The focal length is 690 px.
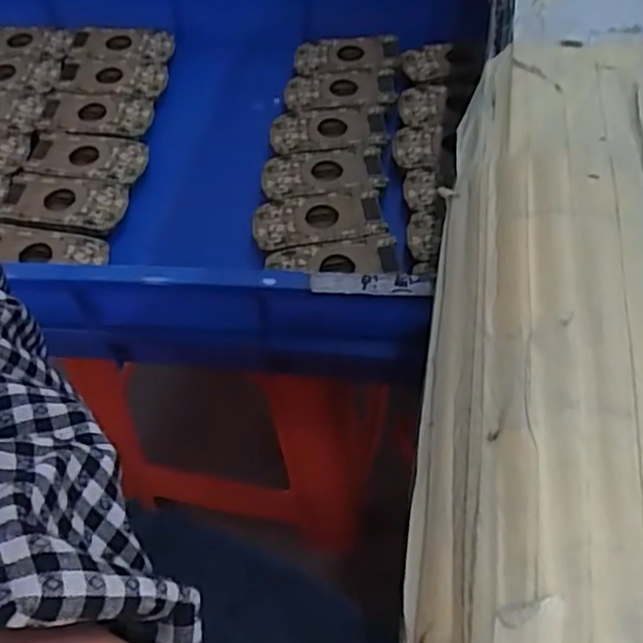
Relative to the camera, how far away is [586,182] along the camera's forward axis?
9.43 inches

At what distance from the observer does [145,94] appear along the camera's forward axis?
607 millimetres

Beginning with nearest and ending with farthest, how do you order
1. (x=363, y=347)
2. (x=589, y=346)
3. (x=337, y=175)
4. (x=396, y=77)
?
(x=589, y=346) → (x=363, y=347) → (x=337, y=175) → (x=396, y=77)

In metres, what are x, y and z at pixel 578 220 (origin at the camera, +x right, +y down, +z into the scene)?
(0.085, -0.033, 0.229)

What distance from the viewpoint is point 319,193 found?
534mm

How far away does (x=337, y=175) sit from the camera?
21.43 inches

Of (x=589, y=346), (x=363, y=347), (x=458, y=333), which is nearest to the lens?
(x=589, y=346)

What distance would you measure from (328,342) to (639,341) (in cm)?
29.7

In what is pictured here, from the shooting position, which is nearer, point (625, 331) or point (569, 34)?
point (625, 331)

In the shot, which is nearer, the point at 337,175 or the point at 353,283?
the point at 353,283

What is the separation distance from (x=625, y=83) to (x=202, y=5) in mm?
476

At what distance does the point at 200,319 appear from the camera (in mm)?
472

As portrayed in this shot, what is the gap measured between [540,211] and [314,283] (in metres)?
0.20

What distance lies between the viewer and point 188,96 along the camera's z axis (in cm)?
65.4

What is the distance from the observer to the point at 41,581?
0.439ft

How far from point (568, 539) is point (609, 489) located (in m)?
0.02

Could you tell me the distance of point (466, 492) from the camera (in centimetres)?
18.8

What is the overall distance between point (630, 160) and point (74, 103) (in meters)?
0.50

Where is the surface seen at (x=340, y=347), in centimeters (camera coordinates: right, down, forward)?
(1.4, 1.9, 49.0)

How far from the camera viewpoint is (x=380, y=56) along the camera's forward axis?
62.2 cm

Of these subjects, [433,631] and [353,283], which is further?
[353,283]

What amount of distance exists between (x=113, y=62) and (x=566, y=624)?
61.0 cm

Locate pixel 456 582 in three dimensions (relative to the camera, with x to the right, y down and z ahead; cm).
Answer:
(3.4, 6.6, 17.7)
